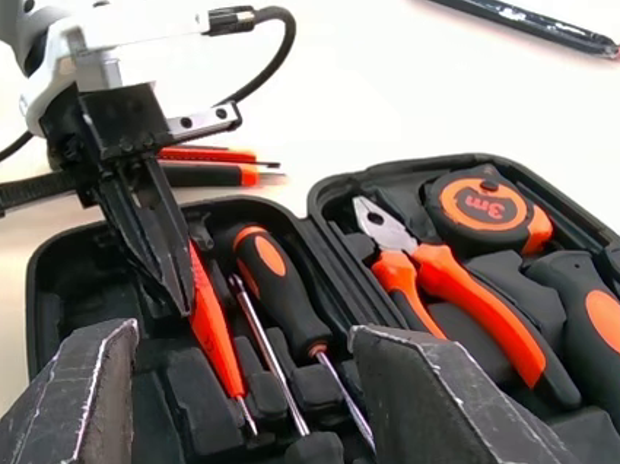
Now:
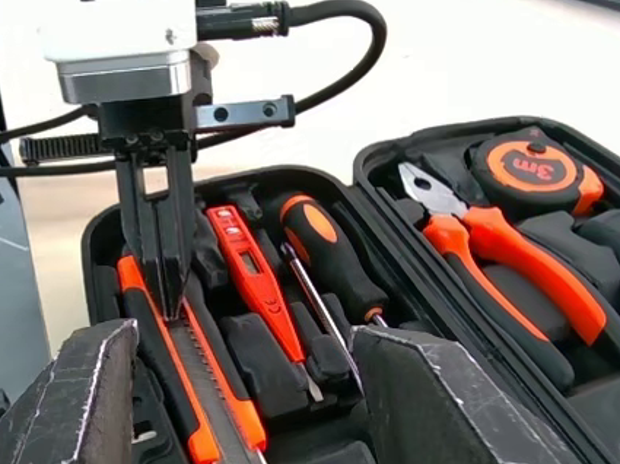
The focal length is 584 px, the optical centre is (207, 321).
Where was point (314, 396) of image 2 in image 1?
[252, 433]
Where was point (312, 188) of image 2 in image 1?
[265, 220]
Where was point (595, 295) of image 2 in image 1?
[537, 337]
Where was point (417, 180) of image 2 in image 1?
[371, 214]
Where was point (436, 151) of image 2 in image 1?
[391, 185]
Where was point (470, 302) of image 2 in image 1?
hidden
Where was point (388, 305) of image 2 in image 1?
[332, 342]
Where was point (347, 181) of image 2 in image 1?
[300, 214]
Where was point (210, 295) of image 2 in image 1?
[155, 326]
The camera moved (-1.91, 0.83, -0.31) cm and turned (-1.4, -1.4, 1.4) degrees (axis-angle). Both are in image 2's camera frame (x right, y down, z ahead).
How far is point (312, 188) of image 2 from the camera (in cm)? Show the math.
Same point in image 1: (265, 220)
Lens distortion: small
Corrected for the turn = (265, 220) rotated by (1.4, 1.4, -1.4) degrees = (277, 203)
Shift in x = 277 − 312 = -35 px
Pixels from centre = 277 − 207 = 70 px
Depth = (focal length × move right − pixels from centre × move ahead) / shift = (584 × (-1.91) − 70 × (-0.31)) / (-35) = (-1115.44 − (-21.7)) / (-35) = -1093.74 / (-35) = 31.2 cm
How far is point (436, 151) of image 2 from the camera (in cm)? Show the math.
Same point in image 1: (391, 185)
Lens distortion: small
Corrected for the turn = (391, 185) rotated by (1.4, 1.4, -1.4) degrees = (404, 164)
Shift in x = 404 − 436 = -32 px
Pixels from centre = 404 − 207 = 197 px
Depth = (focal length × move right − pixels from centre × move ahead) / shift = (584 × (-1.91) − 197 × (-0.31)) / (-32) = (-1115.44 − (-61.07)) / (-32) = -1054.37 / (-32) = 32.9 cm
